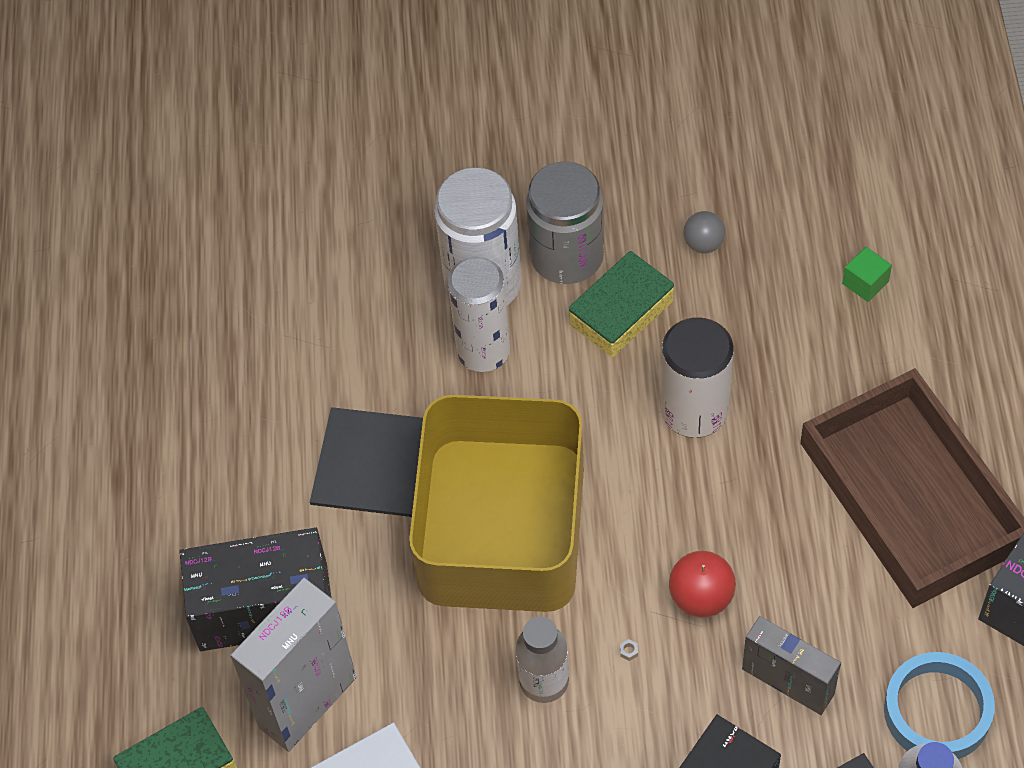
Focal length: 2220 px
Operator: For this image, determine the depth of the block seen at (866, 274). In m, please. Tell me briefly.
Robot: Estimated at 2.19 metres.
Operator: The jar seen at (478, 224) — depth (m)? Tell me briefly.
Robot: Maybe 2.10 metres.
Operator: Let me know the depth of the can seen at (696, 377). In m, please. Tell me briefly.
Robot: About 2.04 metres.
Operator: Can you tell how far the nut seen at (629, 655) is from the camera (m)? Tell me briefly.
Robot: The camera is 2.02 metres from the nut seen at (629, 655).
